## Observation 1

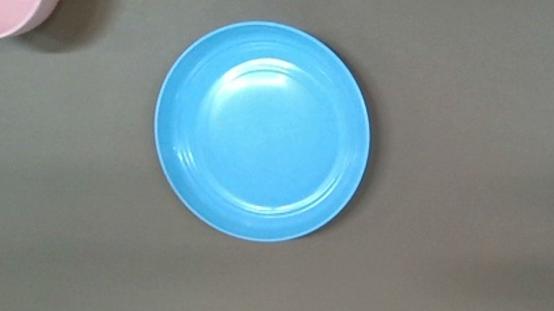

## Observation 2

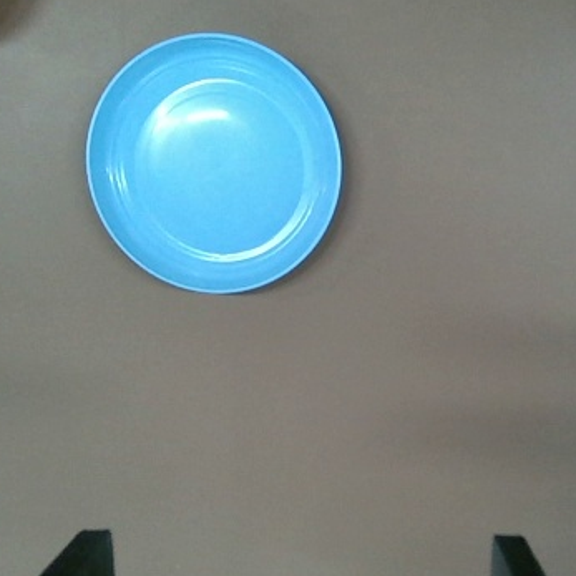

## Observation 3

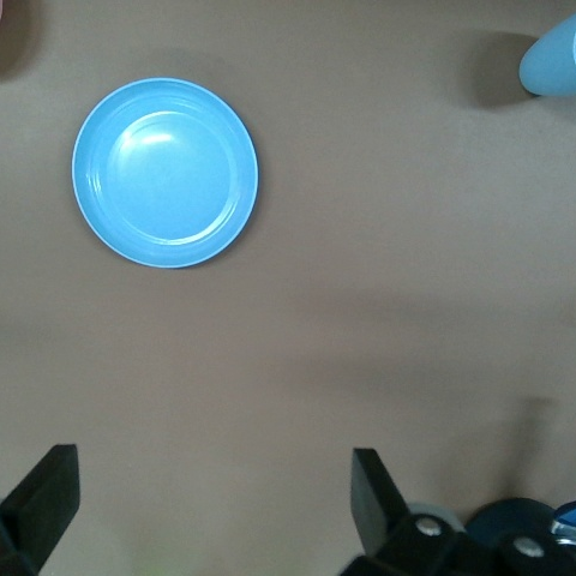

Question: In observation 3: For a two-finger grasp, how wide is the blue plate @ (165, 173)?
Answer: I'd put it at 20.0 centimeters.

